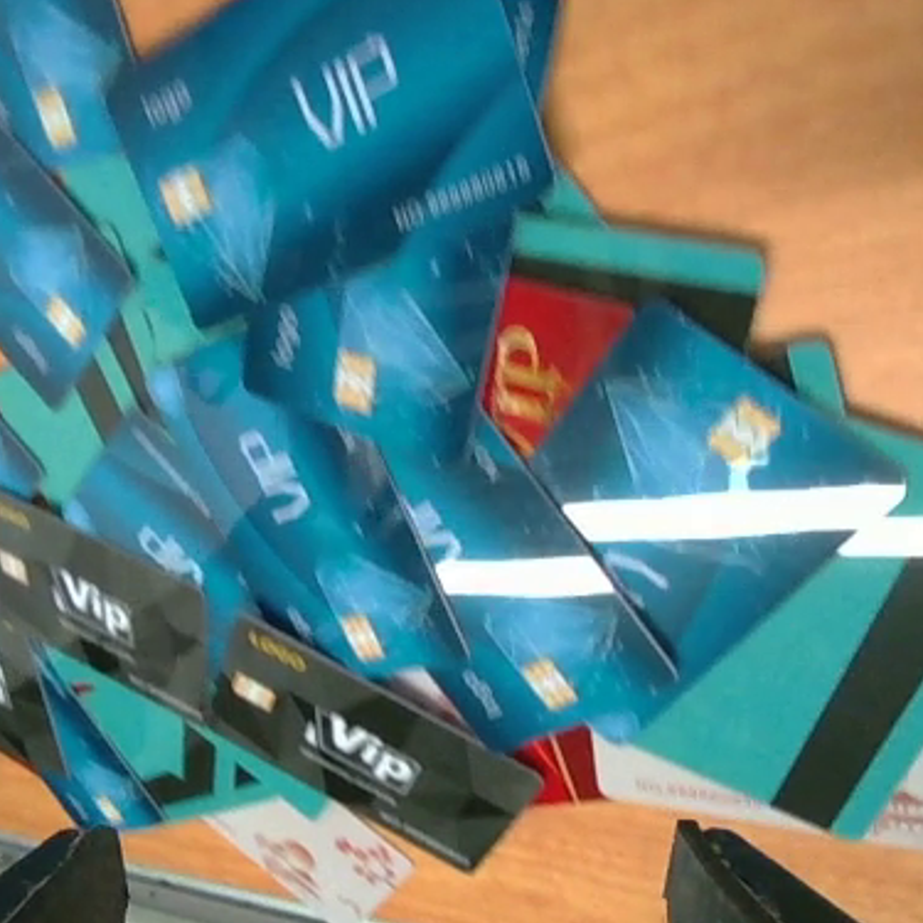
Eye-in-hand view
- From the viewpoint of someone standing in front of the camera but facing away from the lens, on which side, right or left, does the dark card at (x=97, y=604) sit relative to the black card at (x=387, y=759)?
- left
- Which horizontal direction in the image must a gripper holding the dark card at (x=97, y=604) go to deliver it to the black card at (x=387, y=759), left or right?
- right
